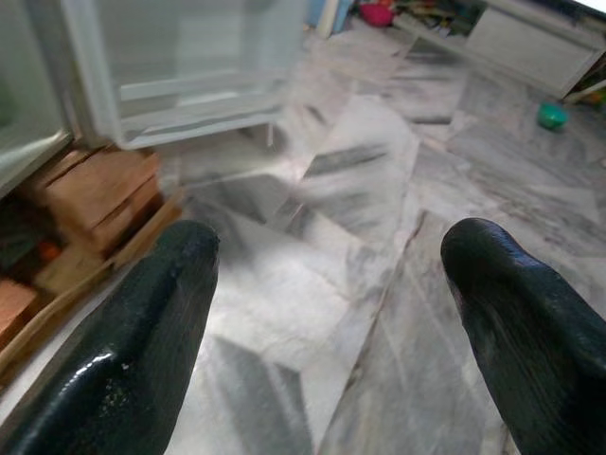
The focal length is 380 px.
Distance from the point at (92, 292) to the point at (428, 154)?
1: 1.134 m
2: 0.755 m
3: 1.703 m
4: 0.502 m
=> 1: 1.134 m
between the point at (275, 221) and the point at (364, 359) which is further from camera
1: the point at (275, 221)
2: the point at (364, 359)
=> 1: the point at (275, 221)
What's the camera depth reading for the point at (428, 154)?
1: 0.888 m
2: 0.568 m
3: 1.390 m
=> 3: 1.390 m
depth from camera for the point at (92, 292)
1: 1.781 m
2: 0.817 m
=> 2: 0.817 m
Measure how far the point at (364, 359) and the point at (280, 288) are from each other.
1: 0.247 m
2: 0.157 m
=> 1: 0.247 m
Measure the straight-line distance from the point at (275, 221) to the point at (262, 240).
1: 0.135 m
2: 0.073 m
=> 2: 0.073 m
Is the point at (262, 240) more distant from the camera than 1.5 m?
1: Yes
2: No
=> 2: No
